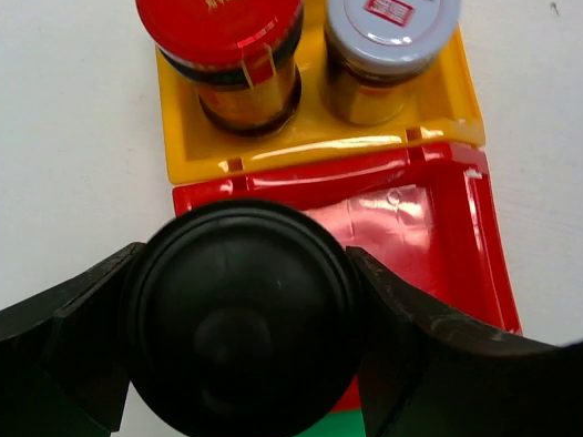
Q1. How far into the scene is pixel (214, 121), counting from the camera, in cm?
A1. 25.3 cm

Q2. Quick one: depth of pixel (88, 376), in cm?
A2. 9.6 cm

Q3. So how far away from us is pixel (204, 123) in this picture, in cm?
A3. 24.9 cm

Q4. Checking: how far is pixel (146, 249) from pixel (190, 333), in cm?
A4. 2.5 cm

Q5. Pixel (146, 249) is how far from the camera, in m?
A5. 0.113 m

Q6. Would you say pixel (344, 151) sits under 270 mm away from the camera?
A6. yes

